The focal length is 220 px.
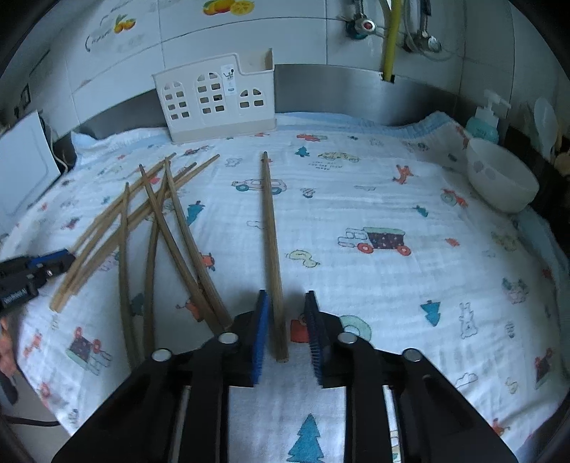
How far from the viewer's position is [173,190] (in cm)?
19.6

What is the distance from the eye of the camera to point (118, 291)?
13.3 centimetres

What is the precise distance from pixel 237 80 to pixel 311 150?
157 millimetres

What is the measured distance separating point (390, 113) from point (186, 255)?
1.461 ft

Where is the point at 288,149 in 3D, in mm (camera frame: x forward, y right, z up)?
(271, 6, 122)

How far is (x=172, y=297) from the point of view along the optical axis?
132 mm

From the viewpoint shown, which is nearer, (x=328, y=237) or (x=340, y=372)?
(x=340, y=372)

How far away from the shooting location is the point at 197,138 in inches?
12.72

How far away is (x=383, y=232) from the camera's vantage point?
0.539ft

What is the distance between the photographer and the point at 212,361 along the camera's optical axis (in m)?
0.063

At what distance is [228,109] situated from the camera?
11.33 inches

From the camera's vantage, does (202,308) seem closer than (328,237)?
Yes

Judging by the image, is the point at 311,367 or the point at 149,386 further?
the point at 311,367

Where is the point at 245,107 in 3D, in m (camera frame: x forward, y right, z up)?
(0.290, -0.060, 0.208)

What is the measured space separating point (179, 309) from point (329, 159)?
0.743ft

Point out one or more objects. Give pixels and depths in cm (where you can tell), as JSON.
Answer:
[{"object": "single chopstick", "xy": [271, 242], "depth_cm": 15.7}, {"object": "white board", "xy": [25, 167]}, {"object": "soap dispenser", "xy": [484, 121]}, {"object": "white bowl", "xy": [500, 180]}]

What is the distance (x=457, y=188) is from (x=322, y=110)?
0.287 meters

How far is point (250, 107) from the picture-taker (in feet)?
0.954
